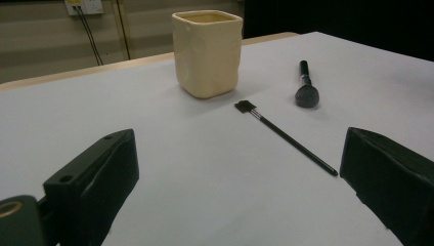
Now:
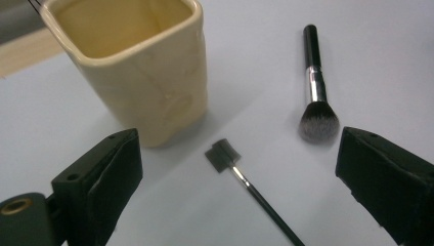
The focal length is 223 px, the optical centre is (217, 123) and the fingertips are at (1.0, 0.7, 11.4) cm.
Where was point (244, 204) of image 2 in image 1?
[258, 127]
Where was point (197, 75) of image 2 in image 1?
[235, 51]
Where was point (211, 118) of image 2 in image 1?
[238, 93]
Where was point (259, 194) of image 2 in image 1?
[268, 121]
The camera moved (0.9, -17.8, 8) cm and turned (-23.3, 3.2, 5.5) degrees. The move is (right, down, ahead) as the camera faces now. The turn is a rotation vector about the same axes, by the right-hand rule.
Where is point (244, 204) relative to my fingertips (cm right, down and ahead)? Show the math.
Same point in image 1: (258, 127)
Lens distortion: small
With the camera's turn undone = (258, 127) rotated by (23.3, -3.2, -5.5) degrees = (244, 28)
Shift in y = 28 − 204 = -176 px
Pixels from centre = 28 − 123 = -95 px
Depth = (focal length × move down − pixels from centre × move ahead) ÷ shift = (223 × (-17.8) − (-95) × 8) ÷ (-176) = (-3969.4 − (-760)) ÷ (-176) = -3209.4 ÷ (-176) = 18.2 cm
Right of the camera = (x − centre x) × depth ÷ focal length = (244 − 217) × 18.2 ÷ 223 = 2.2 cm
Down from the camera = (y − centre y) × depth ÷ focal length = (204 − 123) × 18.2 ÷ 223 = 6.6 cm
From the fingertips = (right, down, depth) − fingertips = (2.2, 6.6, 18.2) − (1.0, 0.7, 11.4) = (1.2, 5.9, 6.8) cm
If I closed now, would that point be between the fingertips? no
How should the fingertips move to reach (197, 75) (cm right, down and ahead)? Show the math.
Same point in image 1: (235, 51)
Lens distortion: small
With the camera's turn undone = (235, 51) rotated by (23.3, -3.2, -5.5) degrees = (211, -73)
Shift in y = -73 − 75 = -148 px
Pixels from centre = -73 − 123 = -196 px
Depth = (focal length × move down − pixels from centre × move ahead) ÷ shift = (223 × (-17.8) − (-196) × 8) ÷ (-148) = (-3969.4 − (-1568)) ÷ (-148) = -2401.4 ÷ (-148) = 16.2 cm
Right of the camera = (x − centre x) × depth ÷ focal length = (197 − 217) × 16.2 ÷ 223 = -1.5 cm
Down from the camera = (y − centre y) × depth ÷ focal length = (75 − 123) × 16.2 ÷ 223 = -3.5 cm
From the fingertips = (right, down, depth) − fingertips = (-1.5, -3.5, 16.2) − (1.0, 0.7, 11.4) = (-2.5, -4.2, 4.8) cm
If I closed now, would that point be between the fingertips? no
